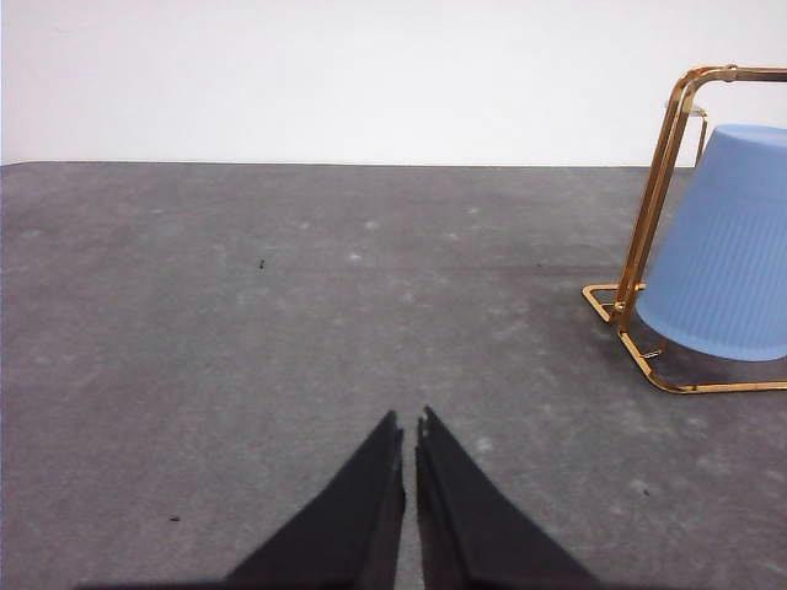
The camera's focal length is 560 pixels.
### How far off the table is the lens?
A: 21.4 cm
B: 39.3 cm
A

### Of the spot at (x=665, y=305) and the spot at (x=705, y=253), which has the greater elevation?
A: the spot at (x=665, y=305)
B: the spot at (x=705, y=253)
B

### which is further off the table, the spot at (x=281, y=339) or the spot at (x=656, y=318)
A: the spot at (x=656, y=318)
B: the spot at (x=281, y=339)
A

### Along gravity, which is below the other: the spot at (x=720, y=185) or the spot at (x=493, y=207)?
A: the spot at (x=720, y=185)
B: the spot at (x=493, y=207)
B

